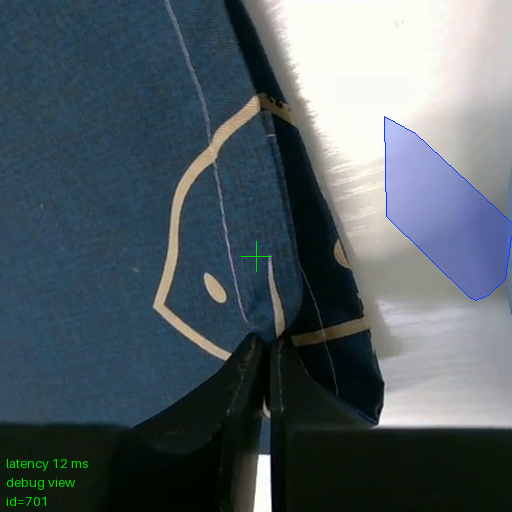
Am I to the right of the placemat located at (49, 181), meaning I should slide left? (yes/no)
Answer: yes
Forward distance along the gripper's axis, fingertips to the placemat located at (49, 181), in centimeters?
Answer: 5.5
